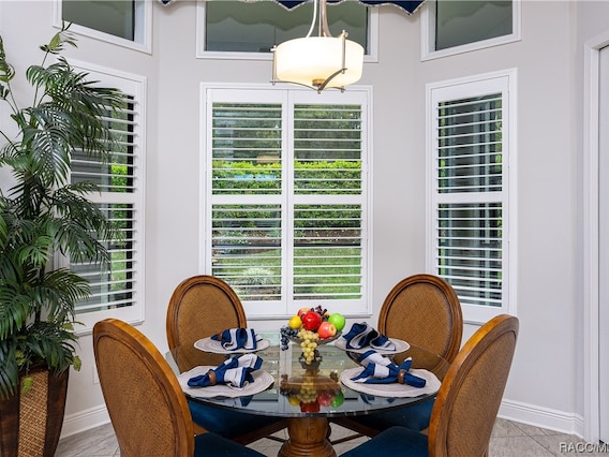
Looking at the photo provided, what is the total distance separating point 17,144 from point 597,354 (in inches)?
148

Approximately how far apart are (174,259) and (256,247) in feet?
2.14

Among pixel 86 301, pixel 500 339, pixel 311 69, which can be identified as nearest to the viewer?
pixel 500 339

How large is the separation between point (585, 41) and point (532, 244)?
136cm

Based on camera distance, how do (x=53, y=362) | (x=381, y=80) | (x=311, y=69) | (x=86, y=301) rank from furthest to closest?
(x=381, y=80) → (x=86, y=301) → (x=53, y=362) → (x=311, y=69)

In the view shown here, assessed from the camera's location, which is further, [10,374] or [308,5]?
[308,5]

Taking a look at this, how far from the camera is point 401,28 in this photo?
12.8 feet

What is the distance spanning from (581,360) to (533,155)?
142 cm

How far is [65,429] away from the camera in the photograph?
3.09m

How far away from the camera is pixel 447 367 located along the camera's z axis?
2078mm

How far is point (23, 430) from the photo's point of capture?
2.54m

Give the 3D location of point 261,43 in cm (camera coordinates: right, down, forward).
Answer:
(-35, -149, 381)

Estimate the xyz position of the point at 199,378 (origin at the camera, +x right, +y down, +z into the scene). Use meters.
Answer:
(-0.38, 0.55, 1.73)

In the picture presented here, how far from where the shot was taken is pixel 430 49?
382 centimetres

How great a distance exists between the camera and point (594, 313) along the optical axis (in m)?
3.09

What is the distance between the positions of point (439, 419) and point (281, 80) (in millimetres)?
1565

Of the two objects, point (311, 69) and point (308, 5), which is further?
point (308, 5)

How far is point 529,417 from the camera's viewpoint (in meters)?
3.39

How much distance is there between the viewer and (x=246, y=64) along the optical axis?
374cm

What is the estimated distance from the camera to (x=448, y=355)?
2512 mm

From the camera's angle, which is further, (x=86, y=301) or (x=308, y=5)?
(x=308, y=5)

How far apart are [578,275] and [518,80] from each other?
141 cm

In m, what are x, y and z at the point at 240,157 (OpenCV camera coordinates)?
(-0.51, -0.57, 3.75)
